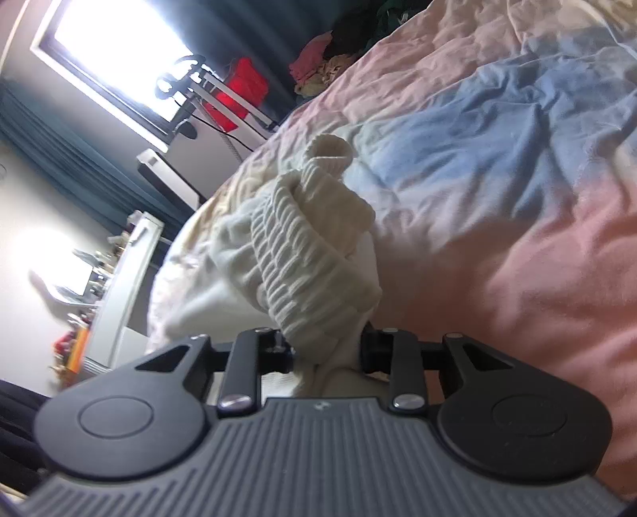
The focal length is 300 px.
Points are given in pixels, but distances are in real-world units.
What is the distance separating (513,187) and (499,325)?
106 mm

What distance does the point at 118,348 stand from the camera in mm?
1094

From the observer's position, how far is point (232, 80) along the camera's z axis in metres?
1.119

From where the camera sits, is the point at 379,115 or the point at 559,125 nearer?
the point at 559,125

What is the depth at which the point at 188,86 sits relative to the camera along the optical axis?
0.955 meters

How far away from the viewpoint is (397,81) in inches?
16.13

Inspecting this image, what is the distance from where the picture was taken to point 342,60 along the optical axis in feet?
3.502

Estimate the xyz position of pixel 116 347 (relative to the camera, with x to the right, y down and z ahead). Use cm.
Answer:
(-98.3, 45.8, 109.1)

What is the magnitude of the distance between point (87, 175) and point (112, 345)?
4.229ft

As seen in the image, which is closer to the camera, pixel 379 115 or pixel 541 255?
pixel 541 255

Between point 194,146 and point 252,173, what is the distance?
4.544 ft

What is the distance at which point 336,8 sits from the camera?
1198mm

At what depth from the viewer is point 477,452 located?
0.129 feet

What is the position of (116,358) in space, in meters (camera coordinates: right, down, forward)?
(-0.964, 0.498, 1.059)

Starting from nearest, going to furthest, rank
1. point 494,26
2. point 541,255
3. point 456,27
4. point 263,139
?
1. point 541,255
2. point 494,26
3. point 456,27
4. point 263,139

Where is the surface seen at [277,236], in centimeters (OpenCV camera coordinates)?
(-2.0, -0.6, 12.1)

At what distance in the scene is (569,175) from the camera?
0.162m

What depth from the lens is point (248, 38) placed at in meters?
1.255

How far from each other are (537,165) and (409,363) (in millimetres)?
208

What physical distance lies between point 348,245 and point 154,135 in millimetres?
2106

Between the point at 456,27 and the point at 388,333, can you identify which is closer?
the point at 388,333

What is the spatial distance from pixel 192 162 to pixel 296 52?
3.166 ft

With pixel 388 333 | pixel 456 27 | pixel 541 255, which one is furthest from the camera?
pixel 456 27
